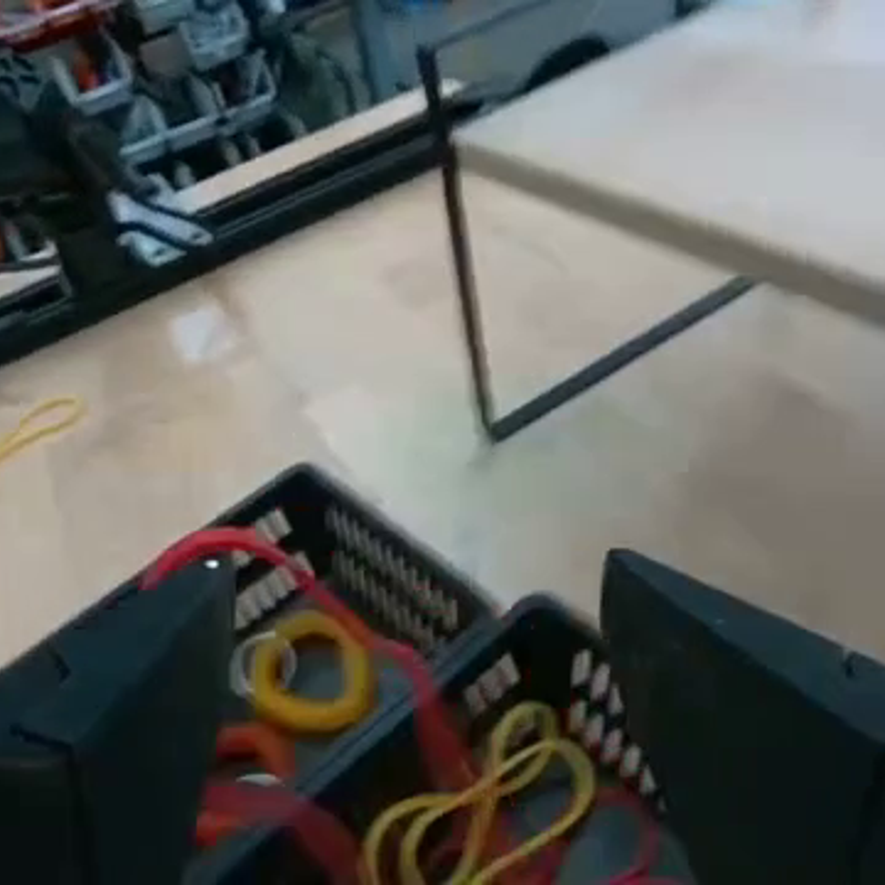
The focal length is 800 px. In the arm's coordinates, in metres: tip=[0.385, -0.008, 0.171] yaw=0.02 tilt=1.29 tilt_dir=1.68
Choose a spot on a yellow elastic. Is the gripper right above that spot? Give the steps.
Yellow elastic: at (298, 714)
Spot straight below the gripper: below the image
Offset right in the image ≈ -0.072 m
Offset up in the image ≈ 0.091 m
Image right, in the arm's axes = (cos(yaw), sin(yaw)) = (cos(0.02), sin(0.02)) = (1.000, 0.020)
Image up, in the arm's axes = (-sin(yaw), cos(yaw)) = (-0.020, 1.000)
Move = offset right · image right + offset up · image up = -0.072 · (1.000, 0.020) + 0.091 · (-0.020, 1.000) = (-0.074, 0.090) m
New position = tip + move = (0.385, -0.008) + (-0.074, 0.090) = (0.311, 0.082) m
Distance to move = √((-0.074)² + 0.090²) = 0.117 m
Lined up (within 0.02 m)? 0.117 ≥ 0.02, so no
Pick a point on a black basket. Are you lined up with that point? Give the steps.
Black basket: at (534, 660)
Spot straight below the gripper: below the image
Offset right in the image ≈ 0.013 m
Offset up in the image ≈ 0.080 m
Image right, in the arm's axes = (cos(yaw), sin(yaw)) = (cos(0.02), sin(0.02)) = (1.000, 0.020)
Image up, in the arm's axes = (-sin(yaw), cos(yaw)) = (-0.020, 1.000)
Move = offset right · image right + offset up · image up = 0.013 · (1.000, 0.020) + 0.080 · (-0.020, 1.000) = (0.011, 0.080) m
New position = tip + move = (0.385, -0.008) + (0.011, 0.080) = (0.396, 0.072) m
Distance to move = √(0.011² + 0.080²) = 0.081 m
Lined up (within 0.02 m)? 0.081 ≥ 0.02, so no
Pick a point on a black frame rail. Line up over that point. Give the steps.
Black frame rail: at (500, 426)
Spot straight below the gripper: below the image
Offset right in the image ≈ 0.023 m
Offset up in the image ≈ 0.237 m
Image right, in the arm's axes = (cos(yaw), sin(yaw)) = (cos(0.02), sin(0.02)) = (1.000, 0.020)
Image up, in the arm's axes = (-sin(yaw), cos(yaw)) = (-0.020, 1.000)
Move = offset right · image right + offset up · image up = 0.023 · (1.000, 0.020) + 0.237 · (-0.020, 1.000) = (0.018, 0.237) m
New position = tip + move = (0.385, -0.008) + (0.018, 0.237) = (0.403, 0.229) m
Distance to move = √(0.018² + 0.237²) = 0.238 m
Lined up to begin with (within 0.02 m)? 0.238 ≥ 0.02, so no
